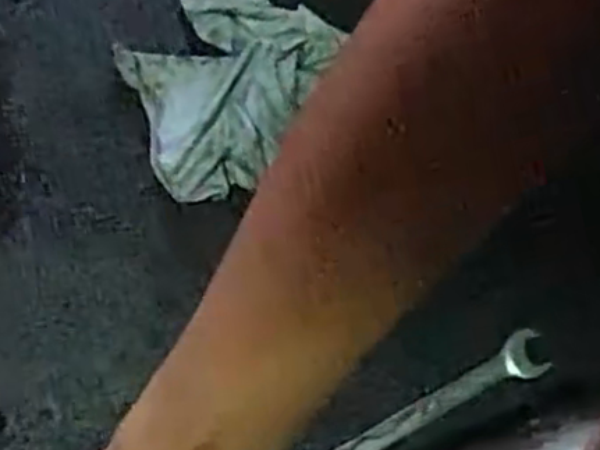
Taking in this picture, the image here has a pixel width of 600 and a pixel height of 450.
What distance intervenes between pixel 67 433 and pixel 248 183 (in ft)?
0.572

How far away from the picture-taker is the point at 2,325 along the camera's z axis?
50.1 cm

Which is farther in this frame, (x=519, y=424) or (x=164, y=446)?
(x=519, y=424)

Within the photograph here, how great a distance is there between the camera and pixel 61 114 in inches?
21.27

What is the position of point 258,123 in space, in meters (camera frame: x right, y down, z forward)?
(-0.025, -0.058, 0.524)

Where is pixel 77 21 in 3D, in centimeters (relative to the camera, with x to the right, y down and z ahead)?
(-13.7, -12.5, 55.1)

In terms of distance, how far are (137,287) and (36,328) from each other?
0.062 m

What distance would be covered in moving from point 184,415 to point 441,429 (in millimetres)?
227

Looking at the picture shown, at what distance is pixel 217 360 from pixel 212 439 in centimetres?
2.8

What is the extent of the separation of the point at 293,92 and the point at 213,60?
67mm

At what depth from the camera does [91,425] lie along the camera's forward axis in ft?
1.587

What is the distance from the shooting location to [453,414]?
1.686ft

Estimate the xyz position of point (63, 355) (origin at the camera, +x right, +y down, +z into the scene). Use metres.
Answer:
(-0.133, 0.073, 0.498)

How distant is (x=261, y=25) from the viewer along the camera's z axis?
0.563 m

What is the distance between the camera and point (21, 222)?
0.523 metres

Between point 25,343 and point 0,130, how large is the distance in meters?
0.131

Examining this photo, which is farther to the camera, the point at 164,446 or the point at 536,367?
the point at 536,367

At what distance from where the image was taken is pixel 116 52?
548mm

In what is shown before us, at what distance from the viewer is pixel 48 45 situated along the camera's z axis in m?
0.546

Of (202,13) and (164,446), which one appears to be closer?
(164,446)

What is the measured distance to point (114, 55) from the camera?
0.548 metres
